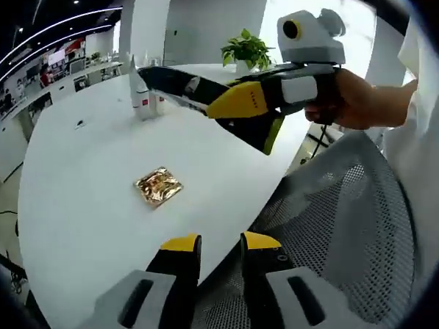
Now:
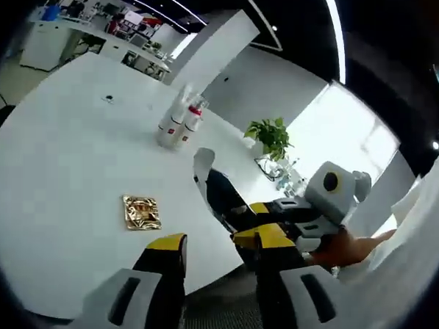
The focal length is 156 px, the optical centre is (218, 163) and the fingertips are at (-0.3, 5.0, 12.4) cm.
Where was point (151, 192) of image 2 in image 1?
[158, 162]
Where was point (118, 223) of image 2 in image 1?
[140, 209]
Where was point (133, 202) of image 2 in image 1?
[145, 182]
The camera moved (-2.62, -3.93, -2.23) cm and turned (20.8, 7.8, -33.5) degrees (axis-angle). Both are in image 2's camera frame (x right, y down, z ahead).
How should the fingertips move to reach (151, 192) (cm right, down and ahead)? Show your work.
In image 1: (158, 162)
Lens distortion: too large to triangulate
Depth ≈ 27.4 cm
Right of the camera ≈ -12.7 cm
Down from the camera ≈ 5.5 cm
Offset = (right, down, depth) - fingertips = (-12.7, 5.5, 27.4) - (-0.3, 5.0, 12.4) = (-12.4, 0.5, 15.0) cm
Between the fingers? no
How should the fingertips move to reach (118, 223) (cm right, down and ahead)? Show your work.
In image 1: (140, 209)
Lens distortion: too large to triangulate
Depth ≈ 18.0 cm
Right of the camera ≈ -14.7 cm
Down from the camera ≈ 8.7 cm
Offset = (right, down, depth) - fingertips = (-14.7, 8.7, 18.0) - (-0.3, 5.0, 12.4) = (-14.4, 3.7, 5.6) cm
Between the fingers? no
